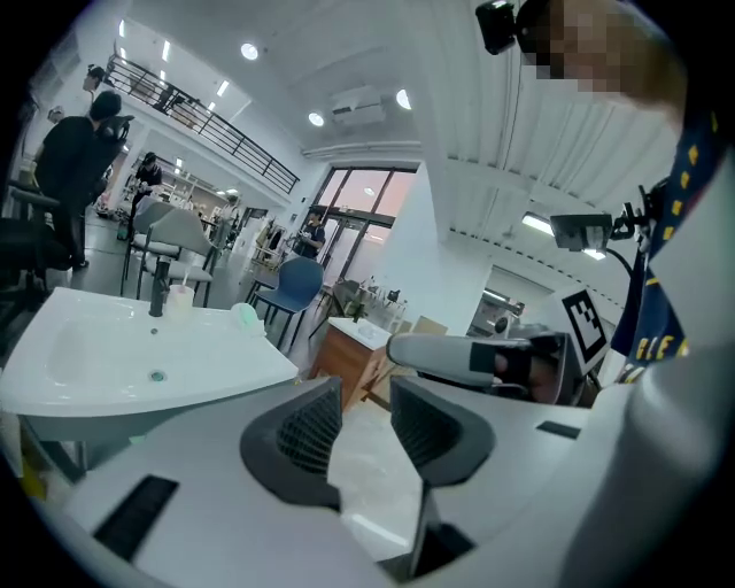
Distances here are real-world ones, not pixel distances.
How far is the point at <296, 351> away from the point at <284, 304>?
0.55 m
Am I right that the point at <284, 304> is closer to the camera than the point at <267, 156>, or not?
yep
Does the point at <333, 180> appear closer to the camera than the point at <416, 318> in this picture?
nope
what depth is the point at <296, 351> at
1.54 m
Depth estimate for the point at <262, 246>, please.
4.98 m
